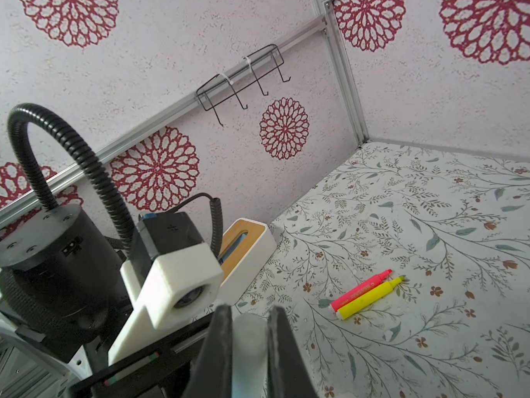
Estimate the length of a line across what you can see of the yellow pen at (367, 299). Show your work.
Actual size ≈ 12.0 cm
Edge pixels: (338, 316), (403, 278)
Size in the image = √((403 - 338)² + (316 - 278)²) = 75 px
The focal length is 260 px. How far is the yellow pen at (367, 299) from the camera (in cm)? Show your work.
Distance from the camera = focal length · actual size / size in the image = 260 · 12.0 / 75 = 41.6 cm
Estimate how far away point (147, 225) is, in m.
0.14
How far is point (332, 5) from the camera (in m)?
0.72
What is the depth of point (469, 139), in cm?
60.3
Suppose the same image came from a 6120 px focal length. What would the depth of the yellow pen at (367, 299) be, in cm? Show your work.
Distance from the camera = focal length · actual size / size in the image = 6120 · 12.0 / 75 = 979.2 cm
